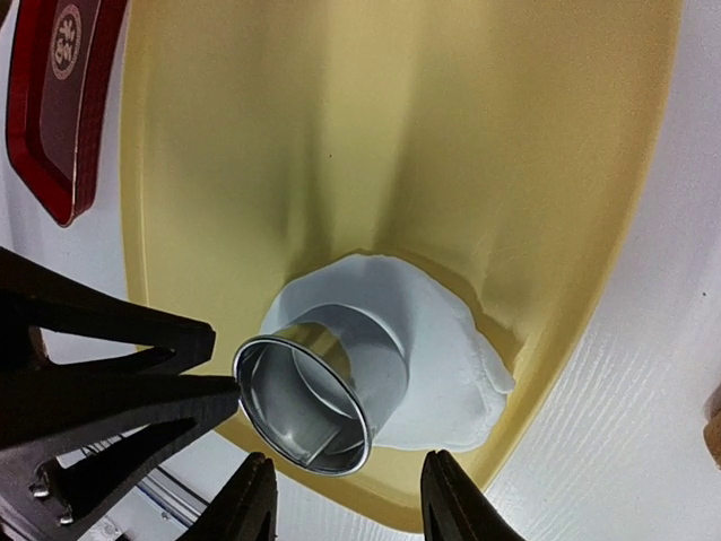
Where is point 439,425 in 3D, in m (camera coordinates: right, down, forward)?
(0.031, 0.061, 0.143)

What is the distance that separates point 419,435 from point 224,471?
7.44 inches

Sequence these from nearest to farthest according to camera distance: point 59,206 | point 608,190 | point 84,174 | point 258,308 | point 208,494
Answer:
1. point 608,190
2. point 258,308
3. point 84,174
4. point 59,206
5. point 208,494

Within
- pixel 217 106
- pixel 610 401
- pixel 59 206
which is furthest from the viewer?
pixel 59 206

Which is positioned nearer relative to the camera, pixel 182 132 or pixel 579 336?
pixel 579 336

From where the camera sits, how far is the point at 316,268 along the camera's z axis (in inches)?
6.09

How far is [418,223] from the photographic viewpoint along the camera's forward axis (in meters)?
0.13

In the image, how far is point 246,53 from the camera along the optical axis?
0.14 m

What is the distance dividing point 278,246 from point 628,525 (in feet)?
0.71

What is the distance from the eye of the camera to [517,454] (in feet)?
0.48

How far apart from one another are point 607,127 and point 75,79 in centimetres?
29.3

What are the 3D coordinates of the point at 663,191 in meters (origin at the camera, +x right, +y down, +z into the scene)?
(0.093, -0.024, 0.092)

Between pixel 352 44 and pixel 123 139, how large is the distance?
0.14 metres

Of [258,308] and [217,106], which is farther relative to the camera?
[258,308]

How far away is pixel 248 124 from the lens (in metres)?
0.15

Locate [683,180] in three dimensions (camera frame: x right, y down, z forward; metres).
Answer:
(0.098, -0.028, 0.088)

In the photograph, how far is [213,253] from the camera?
179 mm

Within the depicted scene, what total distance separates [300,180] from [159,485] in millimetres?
361

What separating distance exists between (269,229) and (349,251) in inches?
1.48

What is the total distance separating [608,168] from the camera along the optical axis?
9.8 centimetres

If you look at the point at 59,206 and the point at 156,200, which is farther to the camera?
the point at 59,206

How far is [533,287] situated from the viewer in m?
0.12

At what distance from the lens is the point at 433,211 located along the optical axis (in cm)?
12.7
